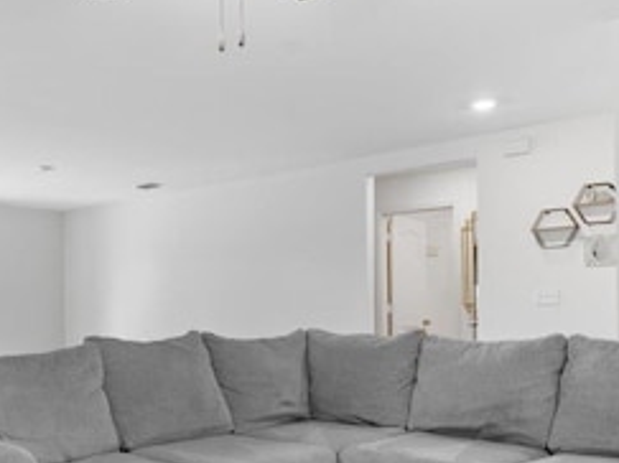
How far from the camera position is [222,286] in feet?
25.0

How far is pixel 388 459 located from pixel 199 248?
16.9 ft

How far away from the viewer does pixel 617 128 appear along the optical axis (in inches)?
146

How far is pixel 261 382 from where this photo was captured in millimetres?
3681

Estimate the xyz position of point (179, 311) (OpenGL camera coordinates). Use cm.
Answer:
(-153, -94, -801)

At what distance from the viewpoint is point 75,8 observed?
3.15 metres

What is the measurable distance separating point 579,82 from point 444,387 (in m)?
2.37

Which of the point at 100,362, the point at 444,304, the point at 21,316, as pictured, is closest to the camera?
the point at 100,362

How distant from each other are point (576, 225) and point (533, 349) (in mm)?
2498

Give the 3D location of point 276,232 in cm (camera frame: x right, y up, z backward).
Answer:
(-39, -4, -729)

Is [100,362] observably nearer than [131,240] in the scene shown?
Yes

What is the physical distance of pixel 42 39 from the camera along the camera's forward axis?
346 cm

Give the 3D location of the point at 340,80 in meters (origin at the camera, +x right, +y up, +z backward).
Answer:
(0.14, 0.89, -4.50)

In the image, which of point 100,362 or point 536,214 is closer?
point 100,362

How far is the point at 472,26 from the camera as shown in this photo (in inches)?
148

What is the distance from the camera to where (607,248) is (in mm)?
5575

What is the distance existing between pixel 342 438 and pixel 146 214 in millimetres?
5615

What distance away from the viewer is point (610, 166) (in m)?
5.63

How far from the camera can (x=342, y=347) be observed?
12.9 ft

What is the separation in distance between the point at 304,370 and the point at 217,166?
131 inches

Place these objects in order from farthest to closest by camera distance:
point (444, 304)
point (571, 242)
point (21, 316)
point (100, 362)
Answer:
1. point (21, 316)
2. point (444, 304)
3. point (571, 242)
4. point (100, 362)

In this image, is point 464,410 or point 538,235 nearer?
point 464,410

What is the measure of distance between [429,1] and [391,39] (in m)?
0.48
